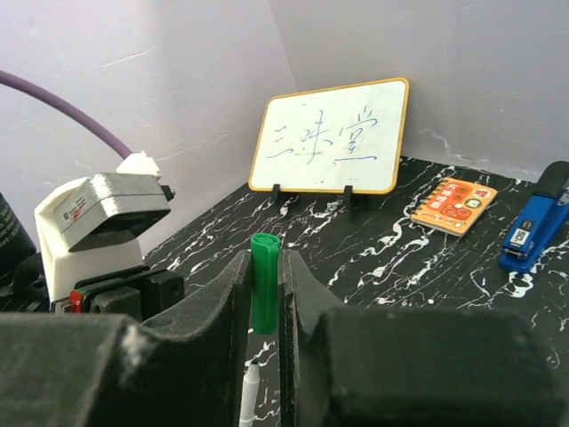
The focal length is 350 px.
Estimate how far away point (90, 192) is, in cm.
15.7
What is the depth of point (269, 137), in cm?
71.6
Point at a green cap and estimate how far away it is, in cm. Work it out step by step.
Pixel: (265, 245)
Edges: (265, 234), (265, 334)
Size in the image = 334 − 234 = 100 px
True size ≈ 4.2 cm
Depth = focal length × true size / size in the image = 350 × 4.2 / 100 = 14.7 cm
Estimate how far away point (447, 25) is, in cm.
49.5
